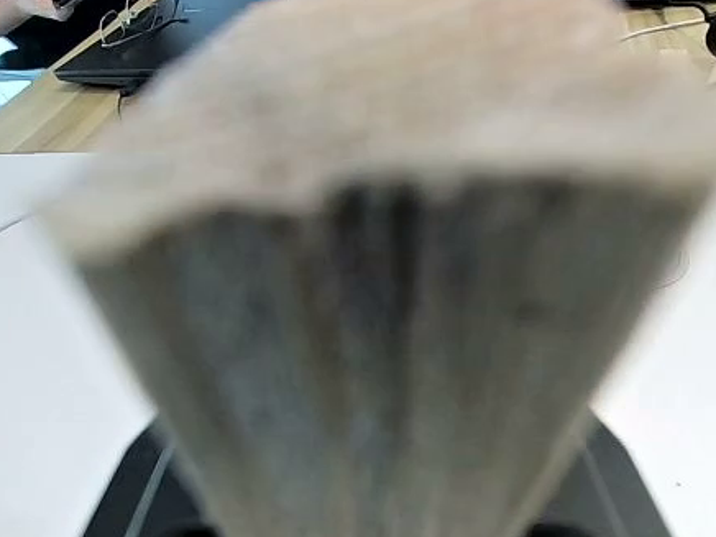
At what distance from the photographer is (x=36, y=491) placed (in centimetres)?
28.2

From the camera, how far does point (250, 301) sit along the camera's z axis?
4.5cm

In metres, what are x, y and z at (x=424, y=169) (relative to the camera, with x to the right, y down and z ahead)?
(0.006, -0.009, 0.043)

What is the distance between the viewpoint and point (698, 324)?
10.84 inches

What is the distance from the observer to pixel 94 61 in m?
0.653

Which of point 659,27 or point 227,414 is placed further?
point 659,27

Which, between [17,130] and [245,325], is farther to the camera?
[17,130]

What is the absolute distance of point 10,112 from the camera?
64.4 centimetres

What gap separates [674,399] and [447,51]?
26.4 cm

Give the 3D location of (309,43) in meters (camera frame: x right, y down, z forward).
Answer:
(-0.006, -0.026, 0.058)

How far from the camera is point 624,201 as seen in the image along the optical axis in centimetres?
4.4

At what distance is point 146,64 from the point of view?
2.018 ft

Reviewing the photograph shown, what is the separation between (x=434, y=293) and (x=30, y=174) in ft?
1.911

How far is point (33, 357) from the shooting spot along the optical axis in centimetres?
34.8

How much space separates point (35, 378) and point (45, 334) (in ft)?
0.121

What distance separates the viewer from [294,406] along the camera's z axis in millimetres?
48

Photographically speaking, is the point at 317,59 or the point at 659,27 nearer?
the point at 317,59

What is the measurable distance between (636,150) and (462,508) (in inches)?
1.57

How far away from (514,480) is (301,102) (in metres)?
0.045

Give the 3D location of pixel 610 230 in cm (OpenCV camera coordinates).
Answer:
(2.3, -0.3, 4.4)

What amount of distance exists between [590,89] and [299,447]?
46 mm
